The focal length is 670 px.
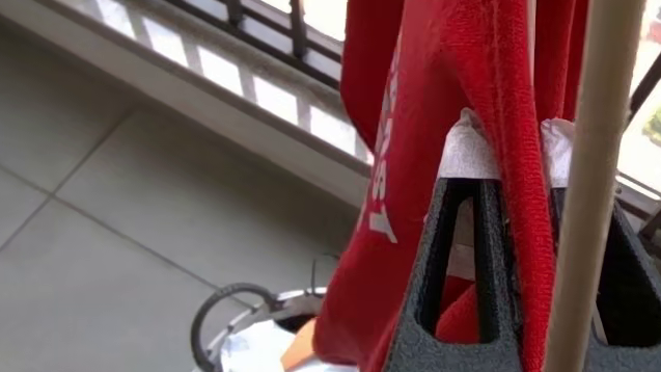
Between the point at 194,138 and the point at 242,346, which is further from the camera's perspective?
the point at 194,138

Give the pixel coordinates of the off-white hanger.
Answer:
(601, 97)

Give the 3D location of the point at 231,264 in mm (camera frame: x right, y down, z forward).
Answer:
(-177, 147, 1337)

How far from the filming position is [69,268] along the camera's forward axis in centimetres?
134.4

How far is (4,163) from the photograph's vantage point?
146.3cm

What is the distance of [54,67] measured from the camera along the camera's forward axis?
159.5cm

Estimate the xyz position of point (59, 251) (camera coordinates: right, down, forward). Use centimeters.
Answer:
(-48.7, 12.0, 136.1)

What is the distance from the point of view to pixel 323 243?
1348 mm

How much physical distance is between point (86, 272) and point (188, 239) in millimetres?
182

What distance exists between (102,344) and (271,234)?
34.4cm

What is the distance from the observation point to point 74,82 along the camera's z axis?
157.2cm

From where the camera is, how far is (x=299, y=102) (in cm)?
118.1

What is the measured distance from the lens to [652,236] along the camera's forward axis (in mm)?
937

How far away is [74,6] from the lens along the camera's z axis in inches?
52.15

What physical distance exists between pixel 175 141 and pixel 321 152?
432 millimetres

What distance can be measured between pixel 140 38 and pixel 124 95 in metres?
0.298
